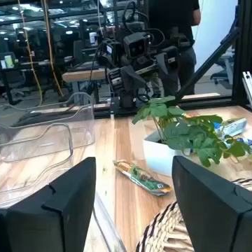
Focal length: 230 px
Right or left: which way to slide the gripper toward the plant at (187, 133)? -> Right.
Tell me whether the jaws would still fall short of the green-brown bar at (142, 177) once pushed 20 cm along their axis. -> Yes.
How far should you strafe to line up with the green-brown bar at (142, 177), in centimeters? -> 3.9 cm to the right.
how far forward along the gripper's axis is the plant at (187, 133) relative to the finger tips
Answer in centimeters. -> Roughly 23.4 cm.
